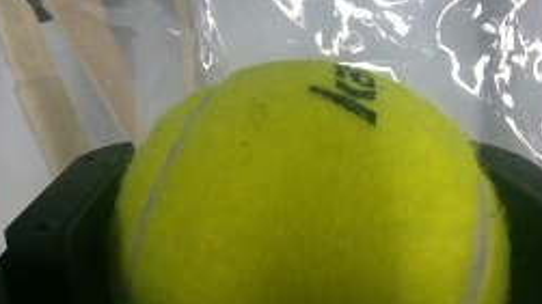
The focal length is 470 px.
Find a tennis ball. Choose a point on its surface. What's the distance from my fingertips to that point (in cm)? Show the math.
Where the fingertips would meet: pixel (297, 210), depth: about 11.2 cm
Tennis ball: pixel (309, 272), depth: about 6.3 cm
Ahead = object depth - fingertip depth = 6.3 - 11.2 = -4.9 cm
Right of the fingertips: about -0.2 cm
Down from the fingertips: about 0.5 cm
Distance = sqrt(ahead^2 + right^2 + down^2) = sqrt((-4.9)^2 + (-0.2)^2 + 0.5^2) = 4.9 cm
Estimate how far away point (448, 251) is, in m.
0.066
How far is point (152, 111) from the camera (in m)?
0.309
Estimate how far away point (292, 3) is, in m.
0.311
